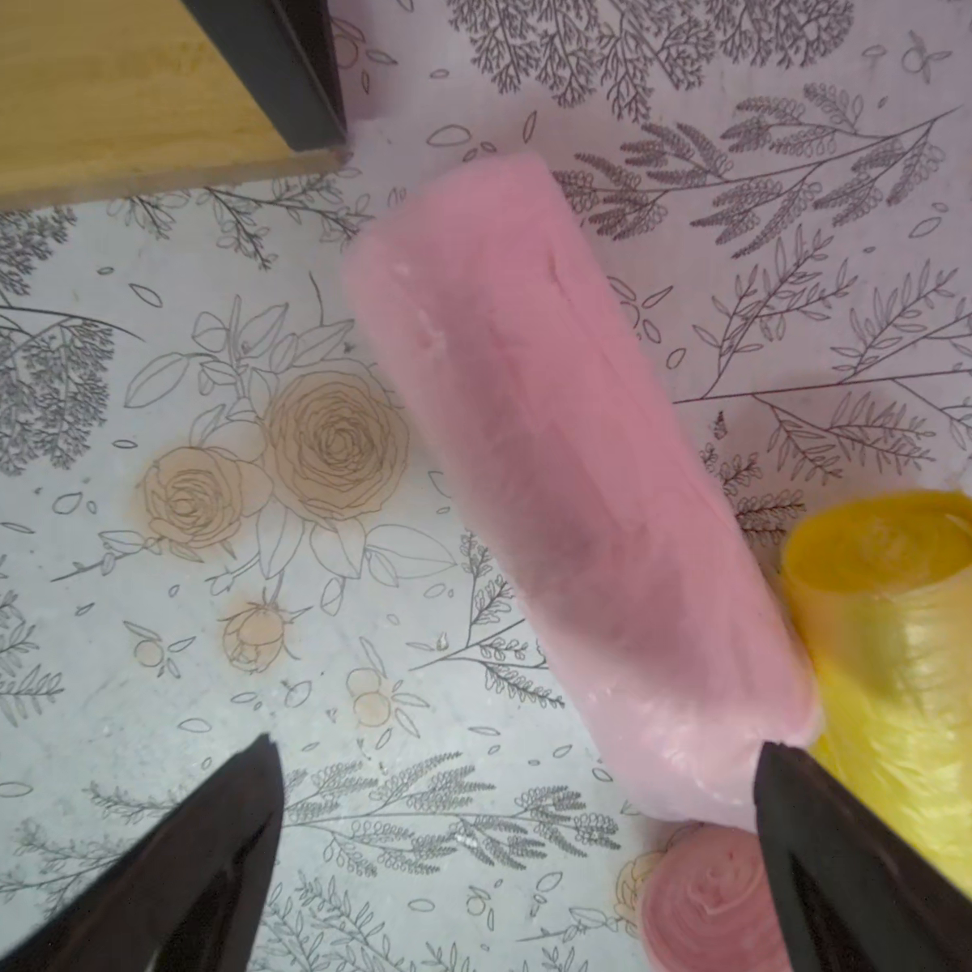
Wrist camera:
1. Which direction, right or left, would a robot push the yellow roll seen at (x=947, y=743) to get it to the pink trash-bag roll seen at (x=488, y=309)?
left
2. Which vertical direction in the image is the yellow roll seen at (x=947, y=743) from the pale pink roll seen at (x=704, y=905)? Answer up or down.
up
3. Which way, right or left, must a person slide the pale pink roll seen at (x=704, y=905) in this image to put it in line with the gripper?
left
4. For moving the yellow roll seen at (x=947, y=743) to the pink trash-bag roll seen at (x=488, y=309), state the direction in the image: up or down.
up
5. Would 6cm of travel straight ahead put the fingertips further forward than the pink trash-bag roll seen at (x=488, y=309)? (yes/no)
yes
